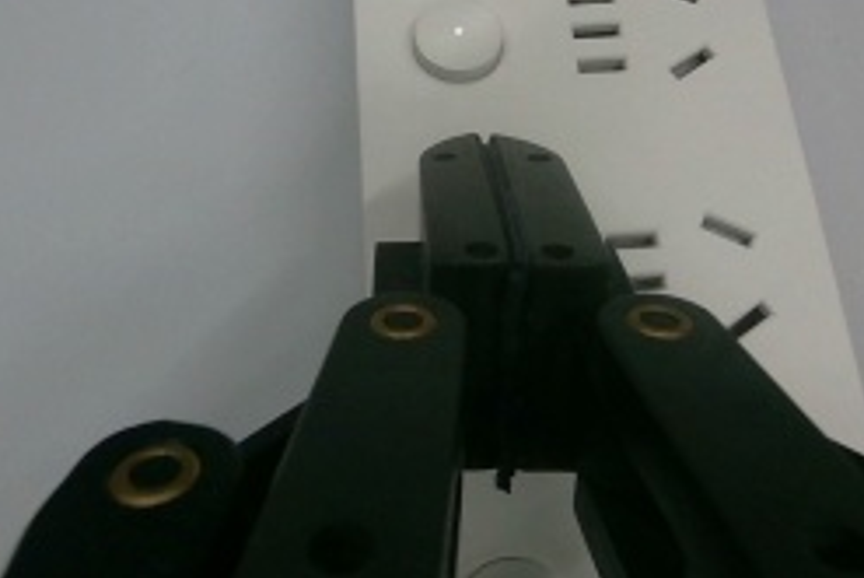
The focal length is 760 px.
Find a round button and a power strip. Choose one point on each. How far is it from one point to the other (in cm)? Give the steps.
Round button: pixel (459, 29), depth: about 12.1 cm
Power strip: pixel (561, 5), depth: about 12.5 cm
Difference across the image: about 1.8 cm
Depth difference = 12.5 - 12.1 = 0.4 cm
Distance = sqrt(difference across the image^2 + depth difference^2) = sqrt(1.8^2 + 0.4^2) = 1.8 cm
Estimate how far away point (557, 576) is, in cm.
8.6
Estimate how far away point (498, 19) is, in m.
0.122
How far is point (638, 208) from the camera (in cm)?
11.3
